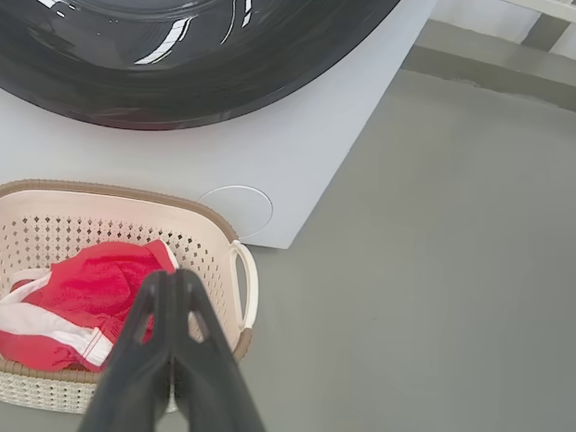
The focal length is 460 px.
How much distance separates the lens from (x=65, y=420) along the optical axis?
430mm

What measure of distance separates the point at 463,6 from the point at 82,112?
1.525 metres

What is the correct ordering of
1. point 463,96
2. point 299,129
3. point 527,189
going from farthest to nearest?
point 463,96, point 527,189, point 299,129

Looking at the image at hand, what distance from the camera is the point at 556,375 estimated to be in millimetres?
775

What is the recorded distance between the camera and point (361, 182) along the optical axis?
3.115ft

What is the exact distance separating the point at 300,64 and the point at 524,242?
74.6 cm

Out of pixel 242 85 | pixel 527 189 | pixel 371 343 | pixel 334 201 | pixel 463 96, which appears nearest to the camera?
pixel 242 85

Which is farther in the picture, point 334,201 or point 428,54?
point 428,54

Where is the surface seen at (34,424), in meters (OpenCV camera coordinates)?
(-0.259, 0.219, 0.415)

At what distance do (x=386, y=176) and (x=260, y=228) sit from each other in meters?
0.424

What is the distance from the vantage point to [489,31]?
5.637 feet

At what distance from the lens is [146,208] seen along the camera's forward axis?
0.518 meters

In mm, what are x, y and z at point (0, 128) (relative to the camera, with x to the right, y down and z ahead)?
(-319, -101, 457)

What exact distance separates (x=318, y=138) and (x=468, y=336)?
412mm

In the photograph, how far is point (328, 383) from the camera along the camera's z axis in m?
0.599

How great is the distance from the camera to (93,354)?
0.321 metres

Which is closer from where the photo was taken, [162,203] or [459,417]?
[162,203]

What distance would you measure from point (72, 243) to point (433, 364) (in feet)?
1.723

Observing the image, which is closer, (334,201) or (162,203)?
(162,203)

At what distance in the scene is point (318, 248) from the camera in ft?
2.524

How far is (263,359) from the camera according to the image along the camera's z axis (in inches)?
22.98

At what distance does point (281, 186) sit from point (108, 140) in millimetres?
230

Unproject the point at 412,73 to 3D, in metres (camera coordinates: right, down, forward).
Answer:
(0.344, -0.403, 1.441)
